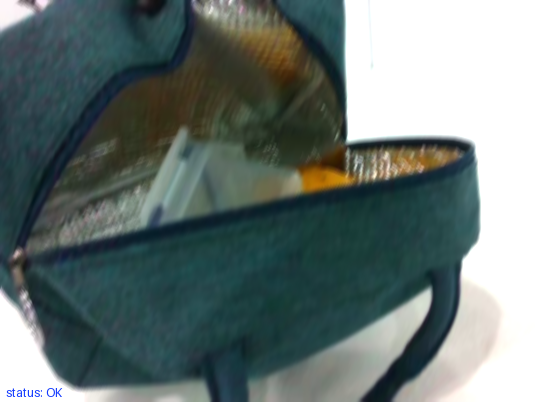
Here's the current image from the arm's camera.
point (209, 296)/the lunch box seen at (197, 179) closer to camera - Point (209, 296).
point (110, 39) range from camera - 22.6 cm.
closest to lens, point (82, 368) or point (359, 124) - Point (82, 368).
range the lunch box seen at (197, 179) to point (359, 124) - 37.3 cm.
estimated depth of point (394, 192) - 19.2 cm.
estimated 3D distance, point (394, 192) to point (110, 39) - 14.0 cm.
